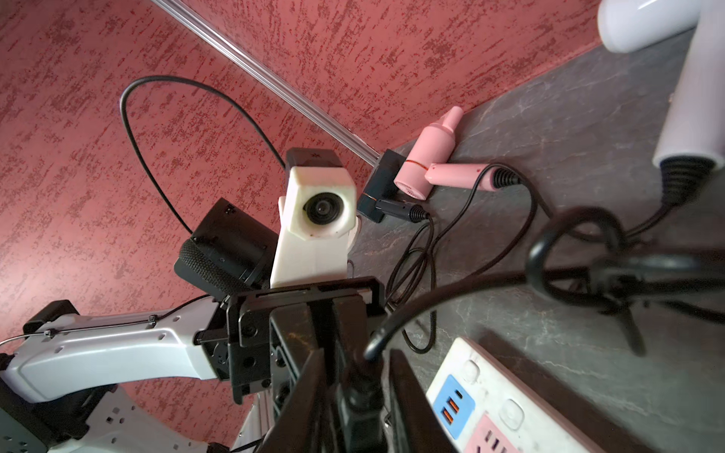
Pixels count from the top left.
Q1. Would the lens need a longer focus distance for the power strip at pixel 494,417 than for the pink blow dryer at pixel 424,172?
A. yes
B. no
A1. B

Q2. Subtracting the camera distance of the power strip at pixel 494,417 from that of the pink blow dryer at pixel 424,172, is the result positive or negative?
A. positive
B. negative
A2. A

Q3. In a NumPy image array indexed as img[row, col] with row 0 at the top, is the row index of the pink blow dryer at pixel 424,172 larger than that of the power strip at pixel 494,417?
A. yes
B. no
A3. B

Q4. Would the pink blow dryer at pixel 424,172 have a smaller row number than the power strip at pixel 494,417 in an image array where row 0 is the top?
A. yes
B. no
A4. A

